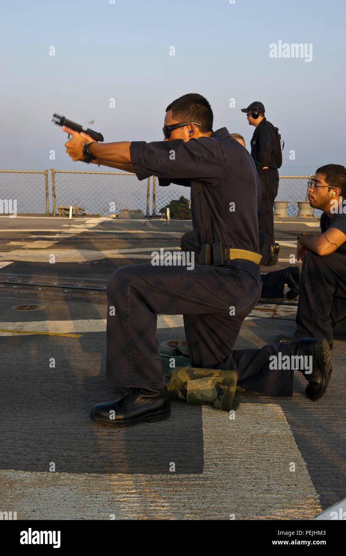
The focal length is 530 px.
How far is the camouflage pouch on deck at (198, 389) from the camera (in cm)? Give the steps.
Edges: (169, 379), (235, 392)
True size: about 34.4 cm
Apparent size = sqrt((235 - 169)^2 + (392 - 379)^2) = 67 px
Distance from the camera = focal length * true size / apparent size = 530 * 34.4 / 67 = 272.1 cm
